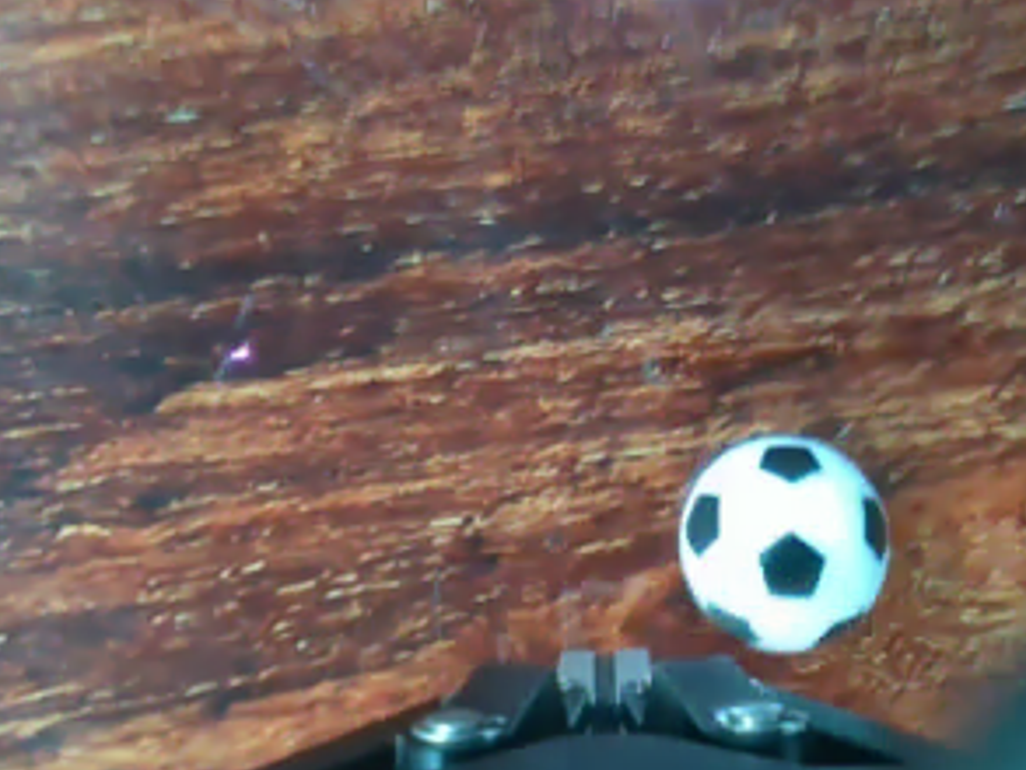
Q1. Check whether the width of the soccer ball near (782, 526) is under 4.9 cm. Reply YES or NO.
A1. YES

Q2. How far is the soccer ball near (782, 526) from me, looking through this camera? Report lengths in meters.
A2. Roughly 0.276 m.

